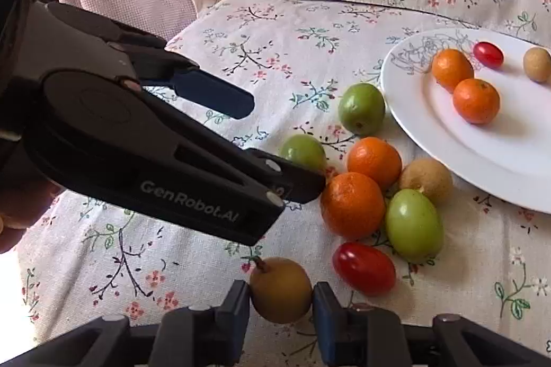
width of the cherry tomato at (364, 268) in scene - 20 millimeters
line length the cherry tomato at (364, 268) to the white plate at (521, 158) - 133 millimeters
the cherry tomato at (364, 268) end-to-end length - 31 millimeters
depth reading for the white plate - 212 millimeters
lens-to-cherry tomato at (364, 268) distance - 169 millimeters
